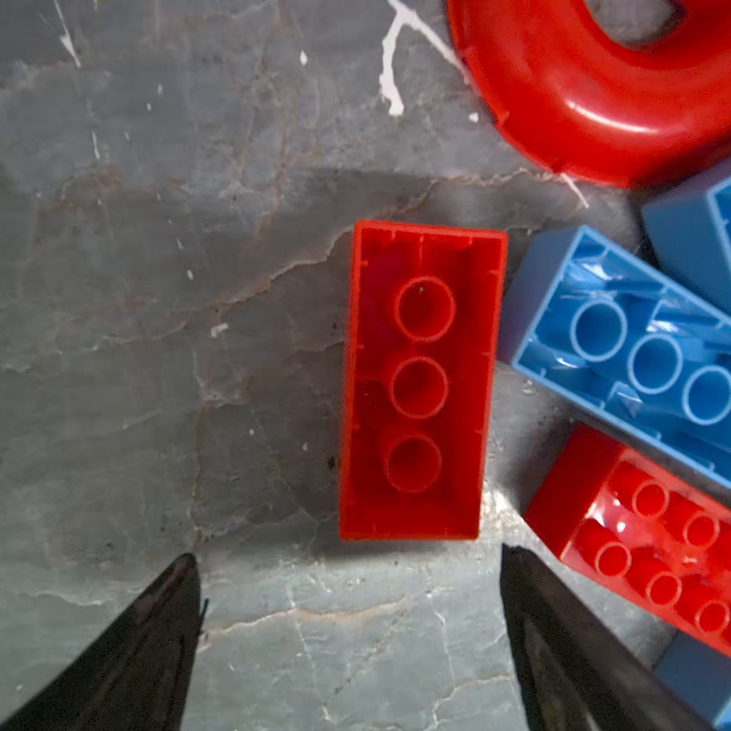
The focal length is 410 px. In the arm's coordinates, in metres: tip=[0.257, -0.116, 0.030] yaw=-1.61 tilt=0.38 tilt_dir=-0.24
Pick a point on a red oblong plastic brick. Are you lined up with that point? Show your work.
Red oblong plastic brick: pixel (418, 379)
Spot straight below the gripper: (347, 531)
Error right in the image ≈ 0.015 m
Error up in the image ≈ 0.044 m
Image right, in the arm's axes = (cos(yaw), sin(yaw)) = (cos(-1.61), sin(-1.61)) = (-0.039, -0.999)
Image up, in the arm's axes = (-sin(yaw), cos(yaw)) = (0.999, -0.039)
Move = error right × image right + error up × image up = 0.015 × (-0.039, -0.999) + 0.044 × (0.999, -0.039) = (0.043, -0.017) m
Target = tip + move = (0.257, -0.116) + (0.043, -0.017) = (0.300, -0.133) m
Length of the move = √(0.043² + (-0.017)²) = 0.046 m
Lined up (within 0.02 m)? 0.046 ≥ 0.02, so no
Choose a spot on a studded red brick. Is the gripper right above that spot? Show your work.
Studded red brick: pixel (671, 550)
Spot straight below the gripper: (347, 531)
Error right in the image ≈ 0.081 m
Error up in the image ≈ 0.001 m
Image right, in the arm's axes = (cos(yaw), sin(yaw)) = (cos(-1.61), sin(-1.61)) = (-0.039, -0.999)
Image up, in the arm's axes = (-sin(yaw), cos(yaw)) = (0.999, -0.039)
Move = error right × image right + error up × image up = 0.081 × (-0.039, -0.999) + 0.001 × (0.999, -0.039) = (-0.002, -0.081) m
Target = tip + move = (0.257, -0.116) + (-0.002, -0.081) = (0.255, -0.197) m
Length of the move = √((-0.002)² + (-0.081)²) = 0.081 m
Lined up (within 0.02 m)? 0.081 ≥ 0.02, so no
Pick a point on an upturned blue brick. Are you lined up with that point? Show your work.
Upturned blue brick: pixel (651, 354)
Spot straight below the gripper: (347, 531)
Error right in the image ≈ 0.070 m
Error up in the image ≈ 0.049 m
Image right, in the arm's axes = (cos(yaw), sin(yaw)) = (cos(-1.61), sin(-1.61)) = (-0.039, -0.999)
Image up, in the arm's axes = (-sin(yaw), cos(yaw)) = (0.999, -0.039)
Move = error right × image right + error up × image up = 0.070 × (-0.039, -0.999) + 0.049 × (0.999, -0.039) = (0.046, -0.072) m
Target = tip + move = (0.257, -0.116) + (0.046, -0.072) = (0.303, -0.188) m
Length of the move = √(0.046² + (-0.072)²) = 0.085 m
Lined up (within 0.02 m)? 0.085 ≥ 0.02, so no
